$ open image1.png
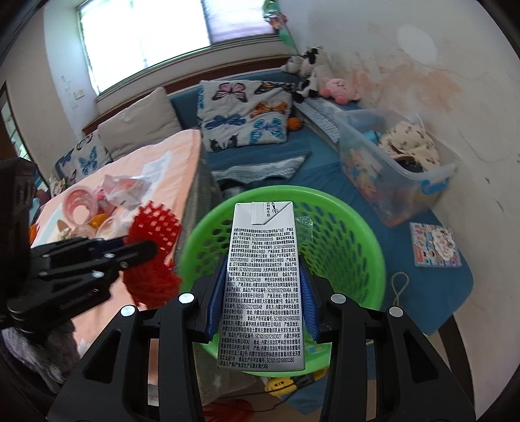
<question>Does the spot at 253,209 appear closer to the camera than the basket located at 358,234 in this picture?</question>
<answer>Yep</answer>
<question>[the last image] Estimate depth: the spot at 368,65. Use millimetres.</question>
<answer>About 673 millimetres</answer>
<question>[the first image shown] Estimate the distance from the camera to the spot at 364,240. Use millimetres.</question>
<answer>About 244 millimetres</answer>
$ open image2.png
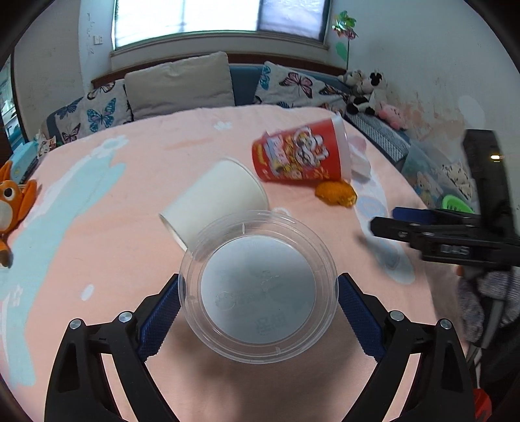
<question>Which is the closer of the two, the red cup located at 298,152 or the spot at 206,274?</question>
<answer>The spot at 206,274</answer>
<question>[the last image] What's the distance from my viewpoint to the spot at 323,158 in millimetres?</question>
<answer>About 203 millimetres</answer>
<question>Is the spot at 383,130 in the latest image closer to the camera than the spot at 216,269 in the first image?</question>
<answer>Nope</answer>
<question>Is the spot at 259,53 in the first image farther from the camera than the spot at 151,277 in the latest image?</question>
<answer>Yep</answer>
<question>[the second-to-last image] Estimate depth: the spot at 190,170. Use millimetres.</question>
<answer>About 430 millimetres</answer>
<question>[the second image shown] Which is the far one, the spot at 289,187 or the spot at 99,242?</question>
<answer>The spot at 289,187</answer>
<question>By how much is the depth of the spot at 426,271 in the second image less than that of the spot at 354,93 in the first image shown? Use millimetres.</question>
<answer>664 millimetres</answer>
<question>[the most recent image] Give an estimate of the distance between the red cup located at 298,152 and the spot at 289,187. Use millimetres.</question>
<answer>About 62 millimetres</answer>
